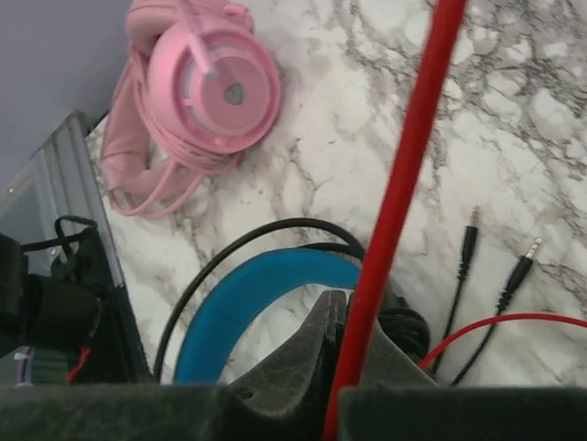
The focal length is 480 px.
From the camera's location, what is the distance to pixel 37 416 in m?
0.04

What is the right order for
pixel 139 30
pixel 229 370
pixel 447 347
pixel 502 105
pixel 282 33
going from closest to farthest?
pixel 447 347 < pixel 502 105 < pixel 229 370 < pixel 139 30 < pixel 282 33

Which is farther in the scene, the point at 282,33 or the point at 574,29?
the point at 282,33

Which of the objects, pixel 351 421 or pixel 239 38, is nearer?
pixel 351 421

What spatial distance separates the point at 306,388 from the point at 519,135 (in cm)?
27.4

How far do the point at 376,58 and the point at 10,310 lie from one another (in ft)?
1.12

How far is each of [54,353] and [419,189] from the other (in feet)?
1.32

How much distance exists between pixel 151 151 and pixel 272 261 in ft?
0.84

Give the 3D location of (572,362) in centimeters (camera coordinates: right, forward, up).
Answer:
(14.9, 23.4, -7.6)

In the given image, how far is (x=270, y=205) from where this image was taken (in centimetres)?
40.3

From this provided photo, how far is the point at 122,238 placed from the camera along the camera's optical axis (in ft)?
1.67

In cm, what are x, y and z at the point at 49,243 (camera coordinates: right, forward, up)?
(-22.6, 48.4, -2.2)

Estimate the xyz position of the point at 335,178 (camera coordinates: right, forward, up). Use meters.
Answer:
(0.033, 0.371, 0.033)

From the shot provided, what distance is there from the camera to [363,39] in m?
0.40

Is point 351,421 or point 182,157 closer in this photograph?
point 351,421

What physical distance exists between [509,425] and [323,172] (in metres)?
0.35

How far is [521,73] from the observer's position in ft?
1.00

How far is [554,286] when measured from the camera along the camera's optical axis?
25.1 centimetres

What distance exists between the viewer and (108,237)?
52.8 cm

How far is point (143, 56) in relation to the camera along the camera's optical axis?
44.9cm

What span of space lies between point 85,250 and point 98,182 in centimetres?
8.9

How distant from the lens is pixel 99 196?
0.56 meters

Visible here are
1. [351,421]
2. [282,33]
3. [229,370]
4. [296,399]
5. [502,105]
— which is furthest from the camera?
[282,33]
